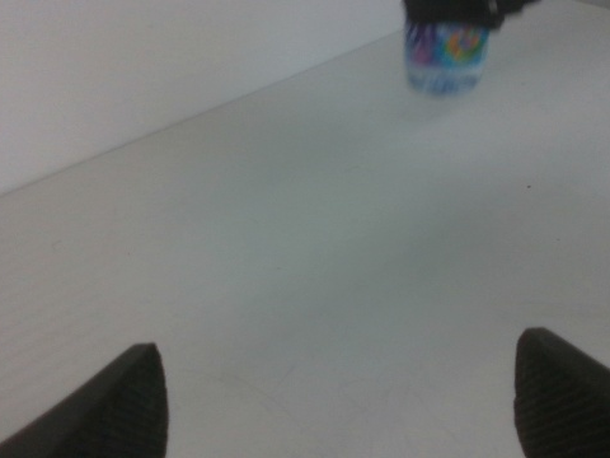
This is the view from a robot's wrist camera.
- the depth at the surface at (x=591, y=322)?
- Roughly 384mm
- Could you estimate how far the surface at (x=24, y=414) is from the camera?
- Roughly 406mm
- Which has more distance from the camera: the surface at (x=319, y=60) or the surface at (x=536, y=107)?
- The surface at (x=319, y=60)
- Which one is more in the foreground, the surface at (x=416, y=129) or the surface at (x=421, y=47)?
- The surface at (x=421, y=47)
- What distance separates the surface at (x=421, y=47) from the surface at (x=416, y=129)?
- Roughly 196mm
